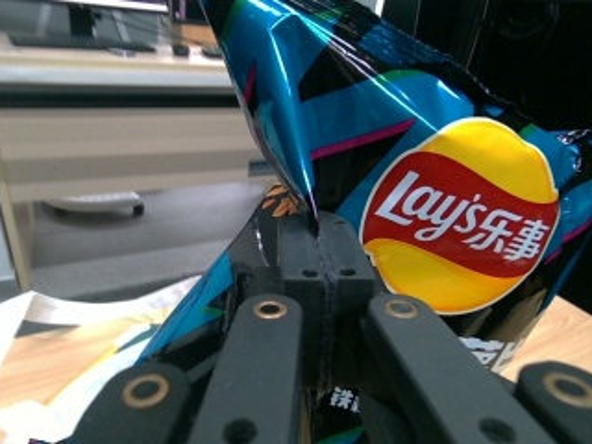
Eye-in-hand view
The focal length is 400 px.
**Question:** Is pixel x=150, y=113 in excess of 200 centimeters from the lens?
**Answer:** no

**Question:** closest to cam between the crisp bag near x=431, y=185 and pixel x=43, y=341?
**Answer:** crisp bag near x=431, y=185

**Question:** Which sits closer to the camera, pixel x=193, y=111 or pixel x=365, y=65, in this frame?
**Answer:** pixel x=365, y=65

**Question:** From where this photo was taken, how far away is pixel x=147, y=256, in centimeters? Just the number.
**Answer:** 149.7

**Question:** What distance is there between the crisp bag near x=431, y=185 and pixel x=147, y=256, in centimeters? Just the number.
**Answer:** 151.5

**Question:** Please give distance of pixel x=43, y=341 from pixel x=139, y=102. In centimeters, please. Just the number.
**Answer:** 66.4

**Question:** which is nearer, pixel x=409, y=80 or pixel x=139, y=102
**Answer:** pixel x=409, y=80

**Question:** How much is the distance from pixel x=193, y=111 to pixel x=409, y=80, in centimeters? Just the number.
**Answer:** 125.7

